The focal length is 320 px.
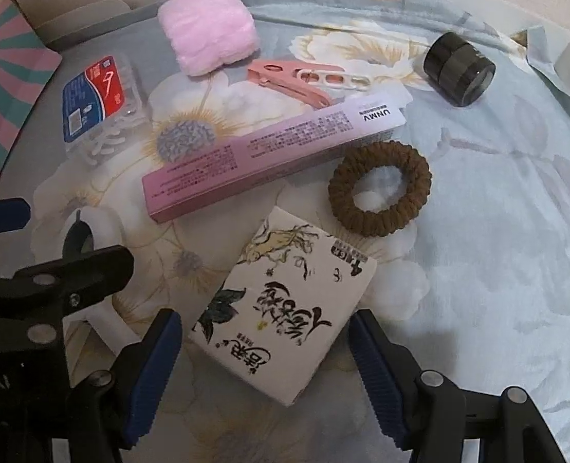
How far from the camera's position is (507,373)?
0.299 feet

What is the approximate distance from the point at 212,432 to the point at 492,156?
16.7 centimetres

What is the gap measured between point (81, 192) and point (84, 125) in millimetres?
35

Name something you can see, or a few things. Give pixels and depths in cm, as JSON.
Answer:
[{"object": "low table", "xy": [520, 218], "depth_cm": 11.2}]

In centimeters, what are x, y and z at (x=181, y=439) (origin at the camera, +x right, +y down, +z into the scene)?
(-3.7, 7.8, 9.5)

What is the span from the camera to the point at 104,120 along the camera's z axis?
126 millimetres

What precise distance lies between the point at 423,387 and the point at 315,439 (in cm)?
4.6

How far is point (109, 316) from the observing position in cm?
10.3

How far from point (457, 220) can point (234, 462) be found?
0.126 metres

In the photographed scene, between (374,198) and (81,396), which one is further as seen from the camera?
(374,198)

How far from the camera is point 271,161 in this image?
0.119 metres

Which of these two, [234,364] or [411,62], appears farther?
[411,62]

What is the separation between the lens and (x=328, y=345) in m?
0.089

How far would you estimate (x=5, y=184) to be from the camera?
14.6 cm

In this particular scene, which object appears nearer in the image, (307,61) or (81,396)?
(81,396)

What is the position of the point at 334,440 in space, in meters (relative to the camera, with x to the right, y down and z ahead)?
(0.019, 0.072, 0.091)

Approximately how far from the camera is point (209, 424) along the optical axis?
0.097m

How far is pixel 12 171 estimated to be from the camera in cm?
14.9
